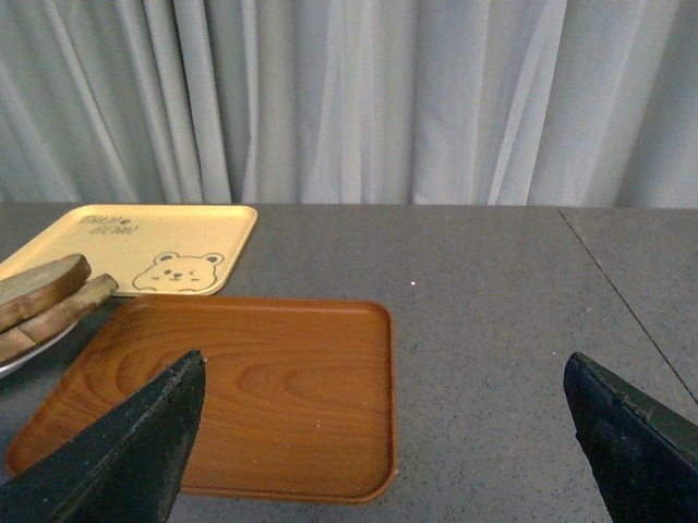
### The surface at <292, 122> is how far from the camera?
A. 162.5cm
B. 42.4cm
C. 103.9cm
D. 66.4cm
D.

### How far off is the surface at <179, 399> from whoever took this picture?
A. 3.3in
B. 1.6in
A.

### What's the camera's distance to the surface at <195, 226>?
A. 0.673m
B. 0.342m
A.

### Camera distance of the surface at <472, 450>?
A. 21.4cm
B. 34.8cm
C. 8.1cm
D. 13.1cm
B.

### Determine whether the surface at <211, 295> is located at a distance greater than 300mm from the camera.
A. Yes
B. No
A.

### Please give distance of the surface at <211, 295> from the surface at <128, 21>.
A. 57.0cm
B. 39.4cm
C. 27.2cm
B.

